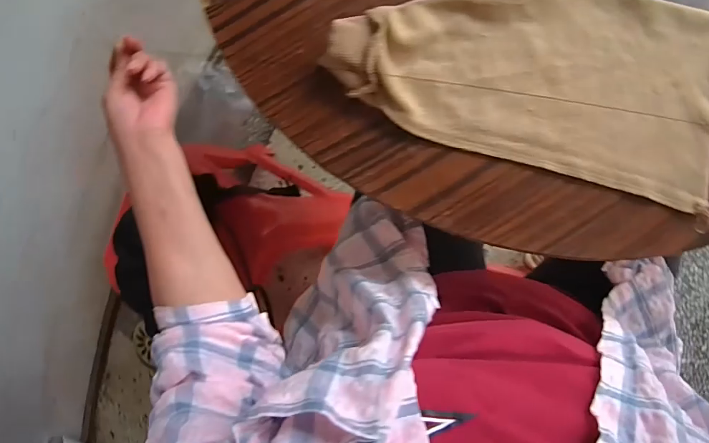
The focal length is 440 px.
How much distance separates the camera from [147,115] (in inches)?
13.46

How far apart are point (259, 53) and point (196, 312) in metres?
0.22

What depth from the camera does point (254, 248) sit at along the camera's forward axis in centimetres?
66.9

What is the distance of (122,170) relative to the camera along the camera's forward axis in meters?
0.35

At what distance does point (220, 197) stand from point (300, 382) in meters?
0.43

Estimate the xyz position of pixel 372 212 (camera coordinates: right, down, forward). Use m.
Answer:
(0.020, -0.009, 0.477)

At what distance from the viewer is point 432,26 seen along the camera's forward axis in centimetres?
32.1

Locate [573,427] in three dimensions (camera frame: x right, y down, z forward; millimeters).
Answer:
(120, 129, 218)

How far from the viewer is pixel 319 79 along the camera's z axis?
0.35 m

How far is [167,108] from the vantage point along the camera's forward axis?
1.170 ft

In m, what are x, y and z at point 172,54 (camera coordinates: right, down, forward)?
(-0.449, -0.366, 0.931)

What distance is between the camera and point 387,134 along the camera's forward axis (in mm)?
339

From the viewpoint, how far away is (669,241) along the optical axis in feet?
0.95

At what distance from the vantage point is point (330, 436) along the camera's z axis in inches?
8.88
